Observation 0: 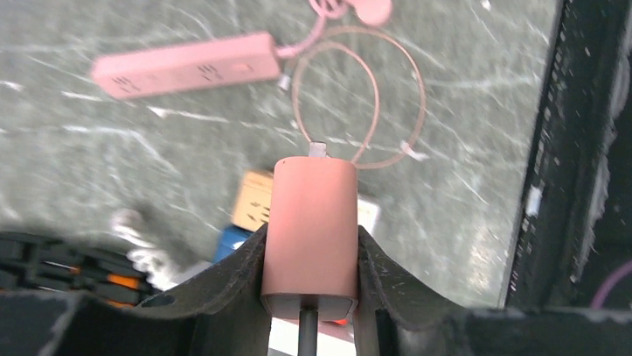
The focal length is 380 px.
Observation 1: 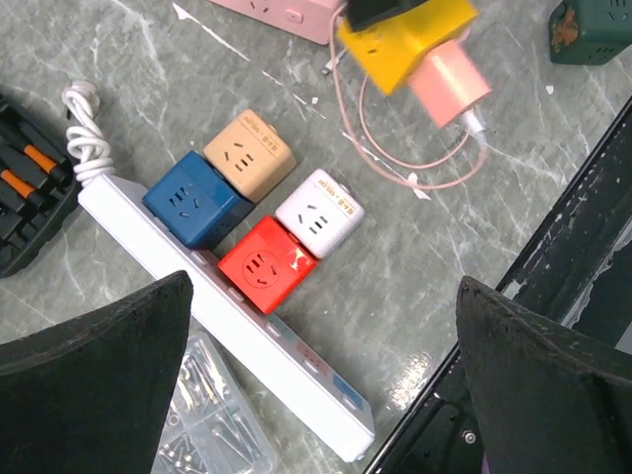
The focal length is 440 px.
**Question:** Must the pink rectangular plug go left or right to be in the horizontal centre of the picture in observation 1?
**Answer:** Left.

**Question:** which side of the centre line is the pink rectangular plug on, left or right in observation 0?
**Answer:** Left.

